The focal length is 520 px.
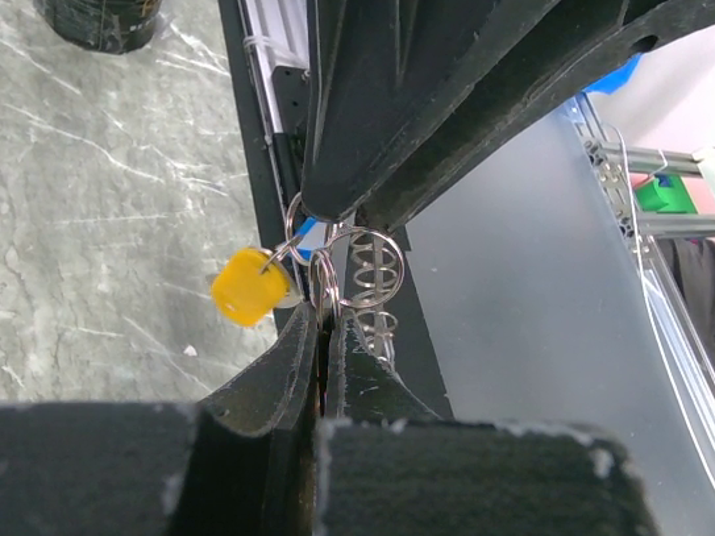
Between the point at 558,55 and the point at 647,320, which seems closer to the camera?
the point at 558,55

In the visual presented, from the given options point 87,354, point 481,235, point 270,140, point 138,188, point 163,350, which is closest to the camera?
point 87,354

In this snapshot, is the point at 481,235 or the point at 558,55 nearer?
the point at 558,55

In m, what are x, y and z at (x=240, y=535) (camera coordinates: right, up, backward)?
(-0.012, -0.027, -0.052)

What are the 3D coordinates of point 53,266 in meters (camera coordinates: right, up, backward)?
(-0.223, 0.001, -0.372)

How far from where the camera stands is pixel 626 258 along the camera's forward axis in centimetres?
71.4

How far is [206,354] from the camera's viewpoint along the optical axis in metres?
0.400

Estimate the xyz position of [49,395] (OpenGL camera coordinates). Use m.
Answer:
(-0.206, -0.085, -0.341)

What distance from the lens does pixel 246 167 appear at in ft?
1.584

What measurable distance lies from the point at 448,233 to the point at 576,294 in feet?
0.631

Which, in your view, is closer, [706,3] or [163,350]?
[706,3]

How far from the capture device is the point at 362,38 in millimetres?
117

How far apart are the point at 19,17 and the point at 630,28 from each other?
0.506 m

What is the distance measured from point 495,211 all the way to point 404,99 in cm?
53.7

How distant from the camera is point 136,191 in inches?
16.67

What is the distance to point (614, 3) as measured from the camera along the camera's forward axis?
0.106m

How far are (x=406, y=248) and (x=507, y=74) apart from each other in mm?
413

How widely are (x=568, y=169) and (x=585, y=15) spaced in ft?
2.222

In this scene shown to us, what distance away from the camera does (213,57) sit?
51.5 centimetres

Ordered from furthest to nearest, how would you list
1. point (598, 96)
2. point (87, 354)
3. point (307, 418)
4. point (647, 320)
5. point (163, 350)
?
point (598, 96) > point (647, 320) > point (163, 350) > point (87, 354) > point (307, 418)

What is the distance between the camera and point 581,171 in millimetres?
748

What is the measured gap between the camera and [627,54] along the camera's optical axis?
0.116 m
